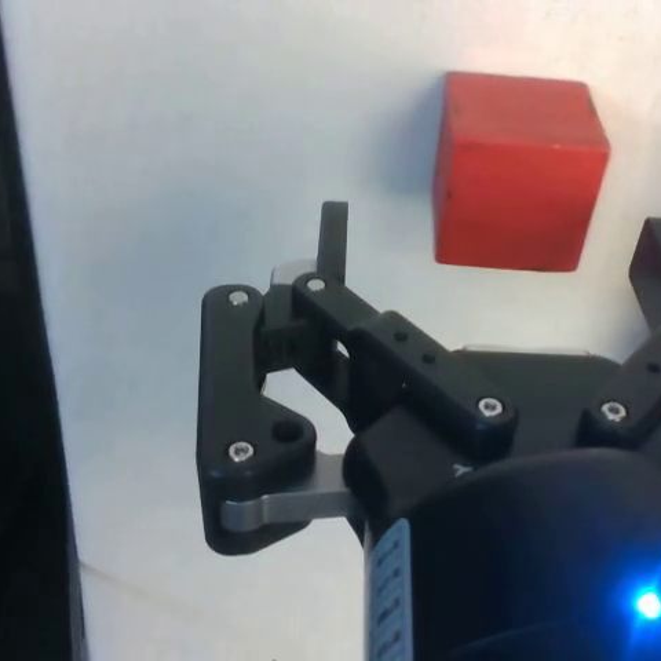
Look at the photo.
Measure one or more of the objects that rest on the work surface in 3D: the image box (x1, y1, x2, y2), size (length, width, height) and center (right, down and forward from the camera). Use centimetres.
red cube: [434, 73, 610, 271], [5.0, 4.7, 5.1], [6.1, -5.6, 28.6] cm

